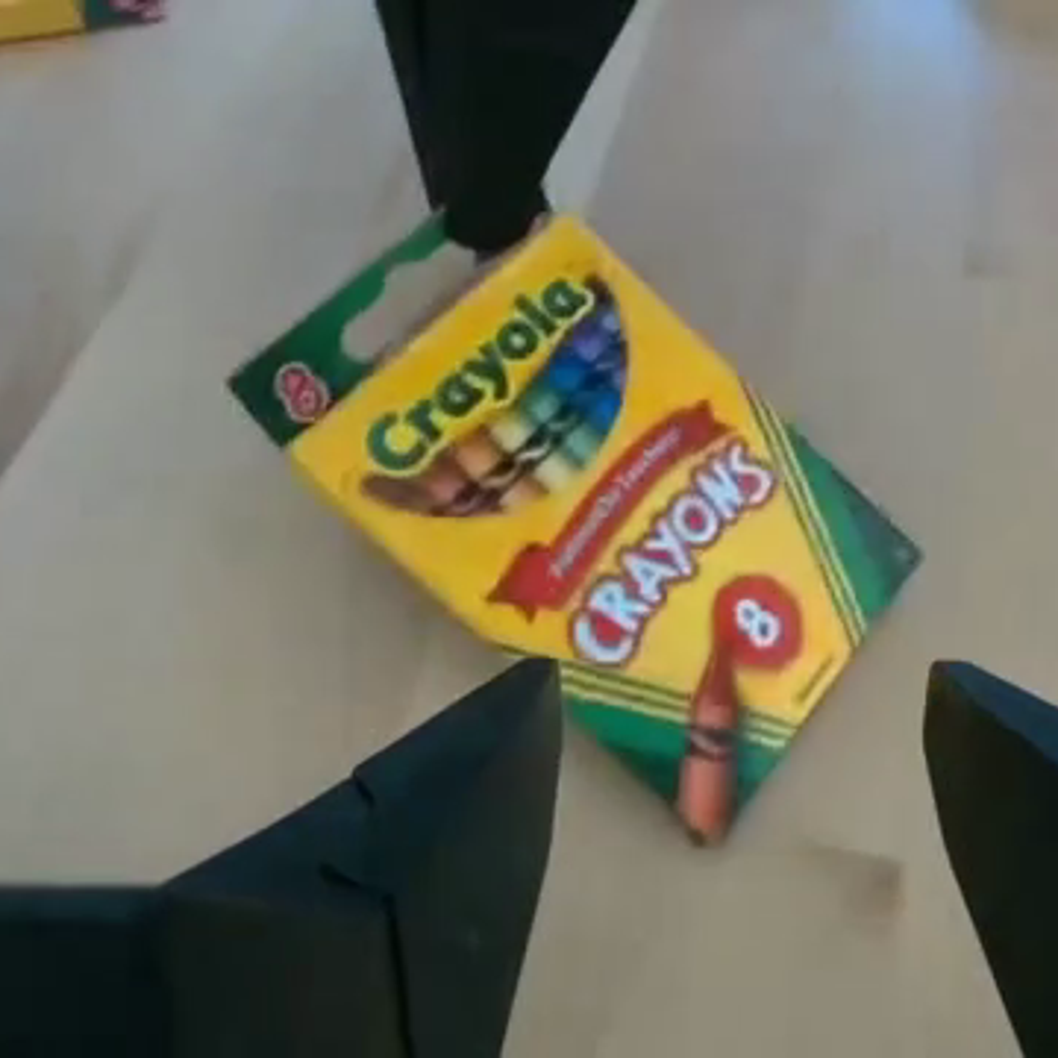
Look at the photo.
- Would a ruler show the yellow crayon box @ x=536, y=436 as wider than 110 millimetres?
- No.
- What does the yellow crayon box @ x=536, y=436 measure lengthwise, in millimetres? Answer in a sentence.
- That's around 111 millimetres.
